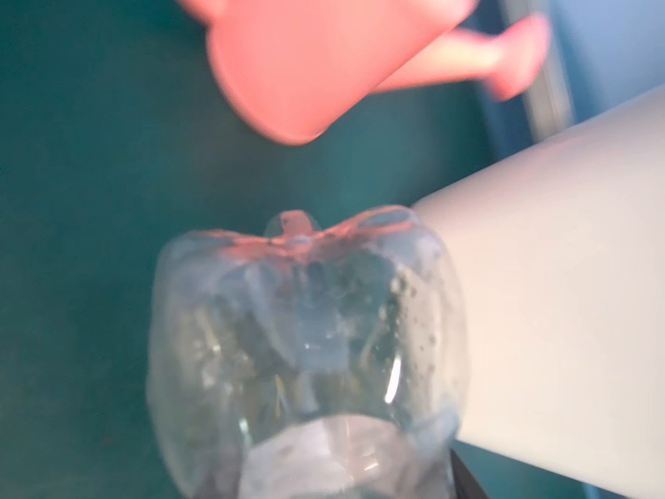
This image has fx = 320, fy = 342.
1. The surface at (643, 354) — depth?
Looks like 0.142 m.
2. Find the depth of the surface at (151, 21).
Roughly 0.177 m from the viewpoint.
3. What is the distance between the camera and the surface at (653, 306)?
I'd estimate 0.139 m.
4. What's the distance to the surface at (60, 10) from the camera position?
Approximately 0.152 m.
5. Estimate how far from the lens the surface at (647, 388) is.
0.141 m.
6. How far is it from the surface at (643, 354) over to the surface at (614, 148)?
Around 0.091 m.
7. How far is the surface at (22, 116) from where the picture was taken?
Approximately 0.135 m.
